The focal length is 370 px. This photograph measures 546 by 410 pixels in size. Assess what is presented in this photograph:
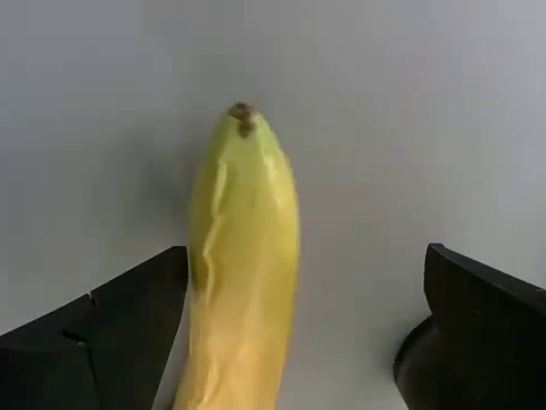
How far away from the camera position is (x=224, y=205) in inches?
3.62

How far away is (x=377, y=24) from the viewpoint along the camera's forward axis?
0.371 feet

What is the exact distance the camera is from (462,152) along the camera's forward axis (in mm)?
144

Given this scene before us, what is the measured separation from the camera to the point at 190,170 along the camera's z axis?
11.3cm

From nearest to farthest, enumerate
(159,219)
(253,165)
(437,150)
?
(253,165) → (159,219) → (437,150)

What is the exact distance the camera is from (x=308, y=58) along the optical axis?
11.0 centimetres

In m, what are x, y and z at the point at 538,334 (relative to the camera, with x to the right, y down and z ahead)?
(0.049, 0.024, 0.067)

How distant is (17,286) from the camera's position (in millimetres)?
109

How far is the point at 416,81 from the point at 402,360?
0.129 meters

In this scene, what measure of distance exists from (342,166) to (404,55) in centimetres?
4.1

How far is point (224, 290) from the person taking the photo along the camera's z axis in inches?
3.84

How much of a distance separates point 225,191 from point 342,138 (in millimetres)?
52

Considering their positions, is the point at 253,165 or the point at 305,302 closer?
the point at 253,165

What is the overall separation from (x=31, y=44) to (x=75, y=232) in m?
0.051

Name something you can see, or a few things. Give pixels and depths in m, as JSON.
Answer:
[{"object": "banana", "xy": [241, 262], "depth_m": 0.096}]

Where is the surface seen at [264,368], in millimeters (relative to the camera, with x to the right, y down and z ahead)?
(-2, 48, 109)

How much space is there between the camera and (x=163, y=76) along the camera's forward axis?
10.0cm
